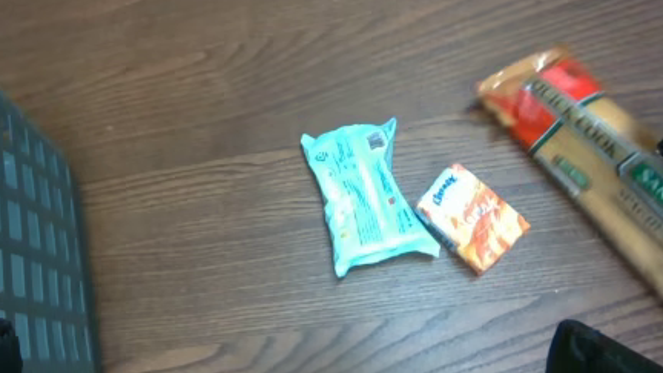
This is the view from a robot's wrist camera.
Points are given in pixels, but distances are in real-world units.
Please give distance of pixel 593,218 from pixel 252,69. Spell it out.
thirty-two centimetres

Which is the closer of the two, pixel 428,369 or pixel 131,86?
pixel 428,369

Less than 30 centimetres between the lens and pixel 593,218?
nope

pixel 132,359 vs pixel 252,69, which is further away
pixel 252,69

What is the depth value of pixel 421,355? Spell it out.
forty centimetres

Estimate the distance from the camera to pixel 318,324. Spell it out.
forty-one centimetres

